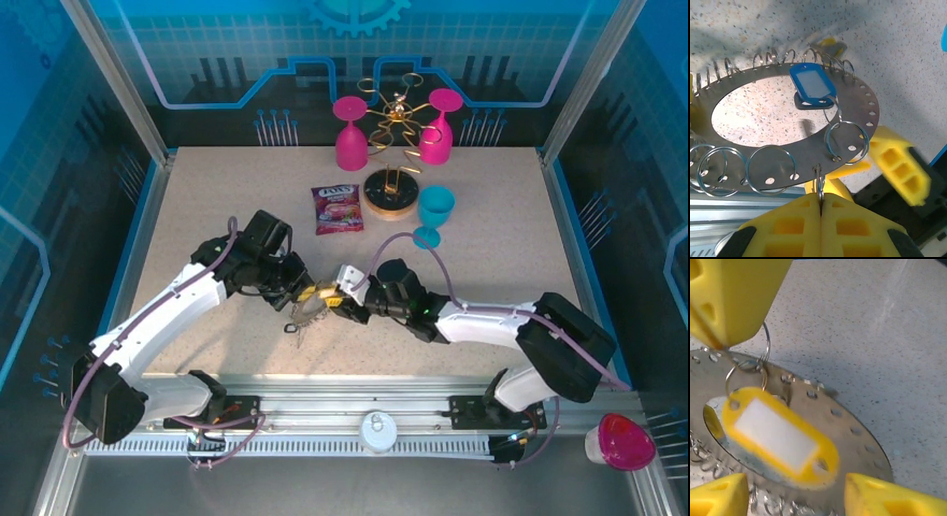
> What's the depth of the worktop located at (907, 333) in this frame?
A) 1.6 inches B) 3.4 inches C) 16.2 inches D) 7.4 inches
C
> What is the depth value of the point at (942, 444)?
A) 37.4 inches B) 10.8 inches C) 20.1 inches
B
> Depth reading at the point at (718, 383)?
A) 4.6 inches B) 2.5 inches
A
> Compare the depth of the point at (925, 489) and the point at (825, 260); which is closer to the camera?
A) the point at (825, 260) B) the point at (925, 489)
B
